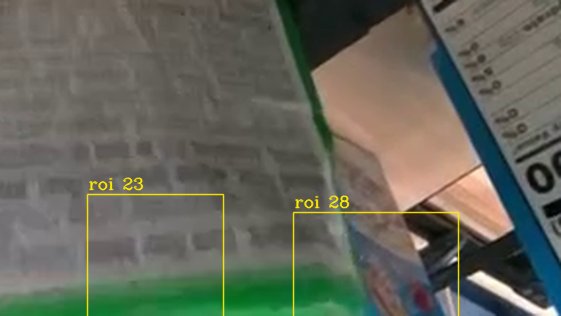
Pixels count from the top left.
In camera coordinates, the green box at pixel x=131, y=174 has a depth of 2 inches.
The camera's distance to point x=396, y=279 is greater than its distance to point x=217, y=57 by 4 inches.
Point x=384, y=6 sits 3 inches from the camera.
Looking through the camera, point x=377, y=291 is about 6 inches away.
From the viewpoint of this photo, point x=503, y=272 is 23 inches away.
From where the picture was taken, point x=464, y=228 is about 22 inches away.
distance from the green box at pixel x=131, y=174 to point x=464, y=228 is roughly 21 inches
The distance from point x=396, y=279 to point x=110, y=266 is 5 inches.
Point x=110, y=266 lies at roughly 2 inches from the camera.
